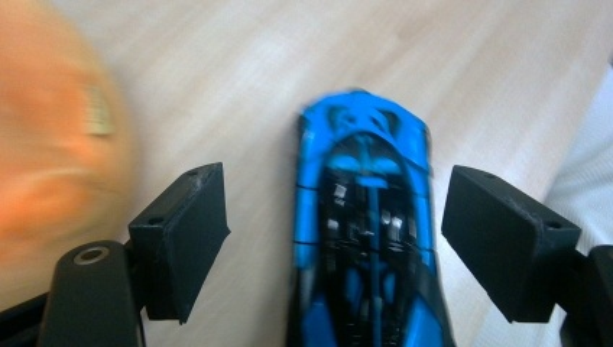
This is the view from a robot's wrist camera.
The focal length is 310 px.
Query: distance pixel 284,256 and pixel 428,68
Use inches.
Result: approx 6.1 inches
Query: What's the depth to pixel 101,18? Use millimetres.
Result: It's 208 millimetres away.
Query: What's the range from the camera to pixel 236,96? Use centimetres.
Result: 19.2 centimetres, roughly.
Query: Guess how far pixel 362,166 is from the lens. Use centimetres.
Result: 15.1 centimetres from the camera.
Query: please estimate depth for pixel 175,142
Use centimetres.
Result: It's 17.8 centimetres away.
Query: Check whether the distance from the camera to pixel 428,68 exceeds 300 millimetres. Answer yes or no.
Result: No
